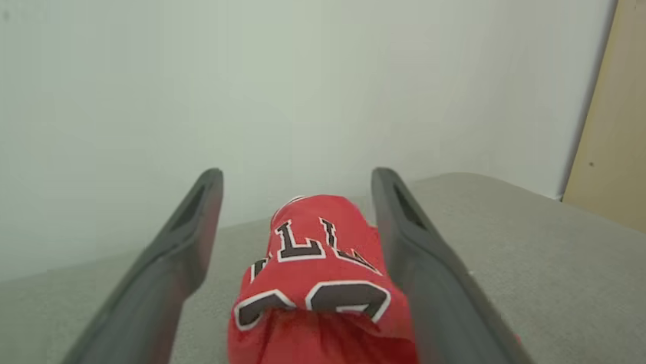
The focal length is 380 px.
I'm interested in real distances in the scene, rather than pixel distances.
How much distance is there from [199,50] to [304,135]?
0.235m

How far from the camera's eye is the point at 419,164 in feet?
2.821

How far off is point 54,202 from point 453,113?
787 mm

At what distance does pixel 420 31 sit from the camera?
2.417 ft

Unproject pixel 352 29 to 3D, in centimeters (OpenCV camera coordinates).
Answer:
(5.3, -27.0, 64.7)

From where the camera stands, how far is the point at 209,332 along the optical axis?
284 mm

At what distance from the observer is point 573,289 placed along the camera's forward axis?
0.386 m

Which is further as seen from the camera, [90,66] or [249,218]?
[249,218]

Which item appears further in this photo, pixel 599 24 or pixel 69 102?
pixel 599 24

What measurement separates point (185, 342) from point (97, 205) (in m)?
0.325

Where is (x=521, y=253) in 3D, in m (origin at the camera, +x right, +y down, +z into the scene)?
(0.218, 0.077, 0.441)

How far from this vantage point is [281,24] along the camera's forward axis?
0.569 m

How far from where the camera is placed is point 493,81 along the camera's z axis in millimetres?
912

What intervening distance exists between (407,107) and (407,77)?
0.205 feet

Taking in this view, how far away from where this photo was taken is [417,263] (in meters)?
0.081

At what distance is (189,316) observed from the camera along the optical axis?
11.74 inches

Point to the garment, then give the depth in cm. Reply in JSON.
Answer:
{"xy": [322, 291], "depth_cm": 18.5}

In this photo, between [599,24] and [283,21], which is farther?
[599,24]
